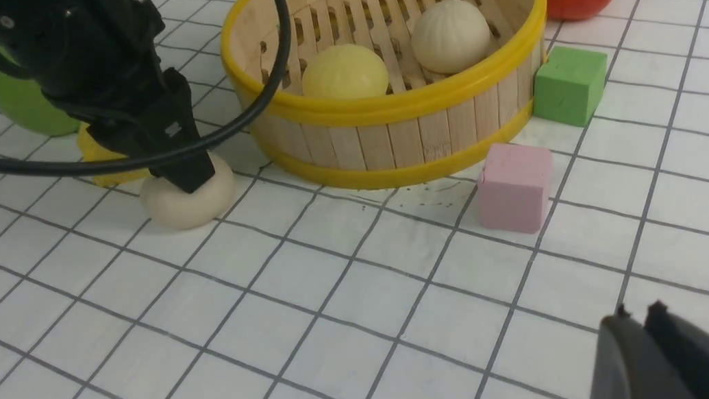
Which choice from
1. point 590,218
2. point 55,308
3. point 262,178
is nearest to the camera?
point 590,218

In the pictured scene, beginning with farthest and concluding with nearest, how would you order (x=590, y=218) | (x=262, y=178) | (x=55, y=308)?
(x=262, y=178) > (x=55, y=308) > (x=590, y=218)

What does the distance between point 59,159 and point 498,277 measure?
0.343 m

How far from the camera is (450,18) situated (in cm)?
40.0

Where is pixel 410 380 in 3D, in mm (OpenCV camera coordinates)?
(27, 87, 298)

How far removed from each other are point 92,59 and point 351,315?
0.182 m

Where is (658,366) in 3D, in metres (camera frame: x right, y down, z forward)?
(0.045, 0.025, 0.089)

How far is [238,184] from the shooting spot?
0.423m

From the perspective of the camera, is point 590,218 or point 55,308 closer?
point 590,218

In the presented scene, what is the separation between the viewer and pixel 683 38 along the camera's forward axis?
43.9 centimetres

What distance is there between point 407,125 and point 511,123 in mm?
79

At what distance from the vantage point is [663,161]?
0.363 metres

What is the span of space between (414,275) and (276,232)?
0.094 metres

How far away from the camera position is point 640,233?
0.330 metres

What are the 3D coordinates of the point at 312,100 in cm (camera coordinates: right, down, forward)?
(-2.4, -5.7, 36.2)

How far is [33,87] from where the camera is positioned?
0.455 metres

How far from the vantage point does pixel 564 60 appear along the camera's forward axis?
394 mm

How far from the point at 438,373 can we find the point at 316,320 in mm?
74

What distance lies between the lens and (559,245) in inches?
13.22

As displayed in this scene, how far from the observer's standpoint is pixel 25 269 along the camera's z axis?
405 mm

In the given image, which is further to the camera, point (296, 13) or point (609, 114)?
point (296, 13)

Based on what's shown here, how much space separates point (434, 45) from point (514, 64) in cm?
5.9
